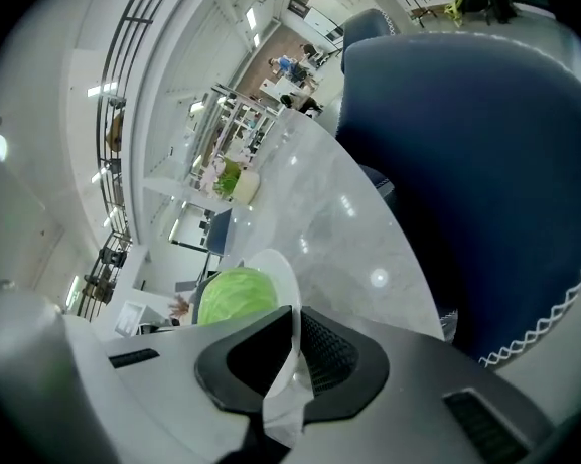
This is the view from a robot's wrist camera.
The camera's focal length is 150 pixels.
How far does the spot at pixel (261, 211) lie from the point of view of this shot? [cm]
Approximately 42 cm.
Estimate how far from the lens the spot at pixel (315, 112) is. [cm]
Approximately 282 cm.
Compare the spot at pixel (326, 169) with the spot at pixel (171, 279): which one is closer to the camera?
The spot at pixel (326, 169).
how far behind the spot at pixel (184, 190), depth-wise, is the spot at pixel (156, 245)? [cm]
Approximately 193 cm.
